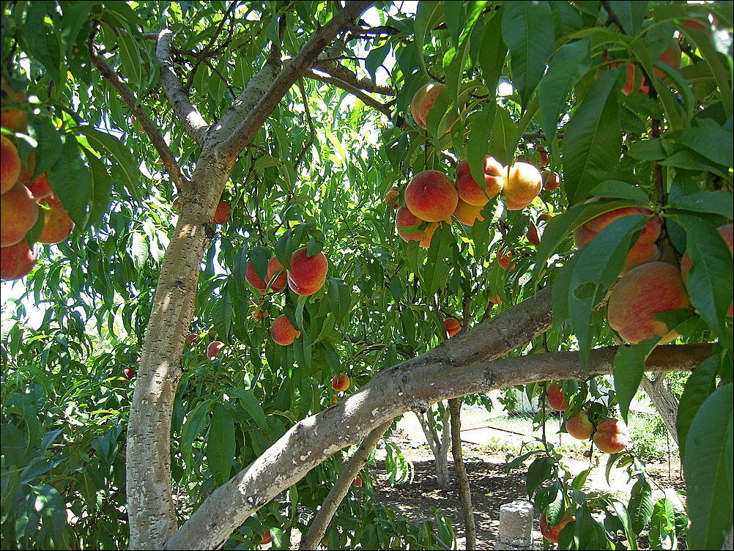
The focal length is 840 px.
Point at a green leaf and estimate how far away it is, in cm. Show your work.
Pixel: (592, 140)
Opposite edges: (575, 203), (610, 70)
Apparent size = √((610 − 575)² + (203 − 70)²) = 138 px
Actual size ≈ 11.1 cm
Distance = focal length × actual size ÷ apparent size = 840 × 11.1 ÷ 138 = 67.6 cm
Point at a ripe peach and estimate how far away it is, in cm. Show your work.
Pixel: (646, 301)
Opposite edges: (620, 335), (675, 267)
Apparent size = √((675 − 620)² + (335 − 267)²) = 87 px
Actual size ≈ 7.0 cm
Distance = focal length × actual size ÷ apparent size = 840 × 7.0 ÷ 87 = 67.6 cm
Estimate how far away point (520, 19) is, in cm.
63.6
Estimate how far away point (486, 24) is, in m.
0.726
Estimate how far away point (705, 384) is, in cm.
64.5
